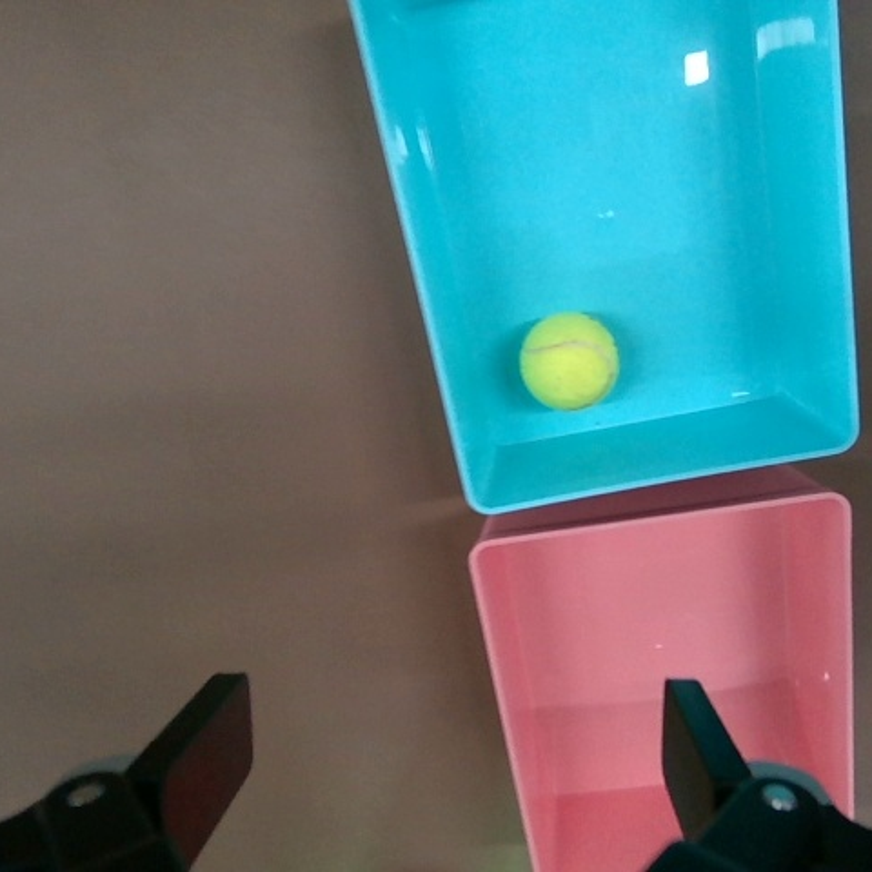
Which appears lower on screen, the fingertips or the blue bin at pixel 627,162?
the fingertips
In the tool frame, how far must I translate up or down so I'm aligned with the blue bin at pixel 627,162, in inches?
8.2 inches up
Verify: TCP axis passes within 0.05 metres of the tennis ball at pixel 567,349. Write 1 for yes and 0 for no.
0
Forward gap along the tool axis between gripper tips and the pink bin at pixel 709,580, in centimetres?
39.2 centimetres
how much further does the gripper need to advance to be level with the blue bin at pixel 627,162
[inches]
13.0 inches
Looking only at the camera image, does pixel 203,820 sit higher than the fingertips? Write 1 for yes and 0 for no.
0
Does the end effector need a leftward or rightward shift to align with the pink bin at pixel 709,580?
right
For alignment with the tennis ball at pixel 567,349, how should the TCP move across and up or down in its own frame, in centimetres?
5.1 centimetres right, then 8.3 centimetres up
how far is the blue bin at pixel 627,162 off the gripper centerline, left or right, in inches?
3.7 inches right
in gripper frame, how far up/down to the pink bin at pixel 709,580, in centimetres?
10.0 centimetres down
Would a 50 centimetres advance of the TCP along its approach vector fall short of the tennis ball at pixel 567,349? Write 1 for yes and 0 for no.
0
